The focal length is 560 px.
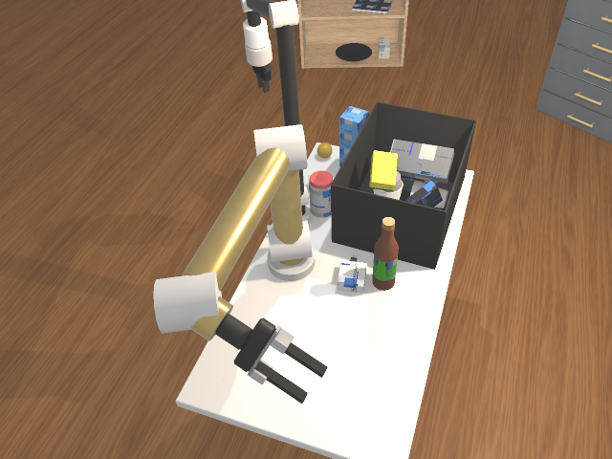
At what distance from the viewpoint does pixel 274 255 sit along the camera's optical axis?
1.45m

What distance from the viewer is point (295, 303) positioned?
146.3 cm

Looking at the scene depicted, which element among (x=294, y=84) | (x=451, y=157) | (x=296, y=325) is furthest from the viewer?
(x=451, y=157)

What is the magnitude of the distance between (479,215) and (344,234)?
114.8cm

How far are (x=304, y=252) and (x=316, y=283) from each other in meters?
0.10

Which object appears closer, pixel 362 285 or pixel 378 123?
pixel 362 285

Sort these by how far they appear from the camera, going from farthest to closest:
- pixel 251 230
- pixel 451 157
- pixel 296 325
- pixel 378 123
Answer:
pixel 378 123 → pixel 451 157 → pixel 296 325 → pixel 251 230

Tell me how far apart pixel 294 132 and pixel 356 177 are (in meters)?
0.49

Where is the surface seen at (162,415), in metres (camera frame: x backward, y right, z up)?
(-1.910, -0.492, -0.635)

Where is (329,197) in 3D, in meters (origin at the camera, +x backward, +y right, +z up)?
(-1.619, 0.068, 0.093)

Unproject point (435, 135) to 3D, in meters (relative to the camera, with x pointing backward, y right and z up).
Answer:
(-1.697, 0.393, 0.286)

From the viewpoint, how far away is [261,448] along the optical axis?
1.82m

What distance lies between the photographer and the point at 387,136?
69.59 inches

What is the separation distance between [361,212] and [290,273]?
0.25 m

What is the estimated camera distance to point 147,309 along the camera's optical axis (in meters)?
2.22

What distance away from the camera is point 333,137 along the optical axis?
2.94 m

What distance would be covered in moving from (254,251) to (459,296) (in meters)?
0.87

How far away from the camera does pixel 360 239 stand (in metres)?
1.55

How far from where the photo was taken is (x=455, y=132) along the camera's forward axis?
1662 mm

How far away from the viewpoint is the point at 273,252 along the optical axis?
4.749 ft

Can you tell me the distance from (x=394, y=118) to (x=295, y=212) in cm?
54.4

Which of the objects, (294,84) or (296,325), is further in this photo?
(296,325)
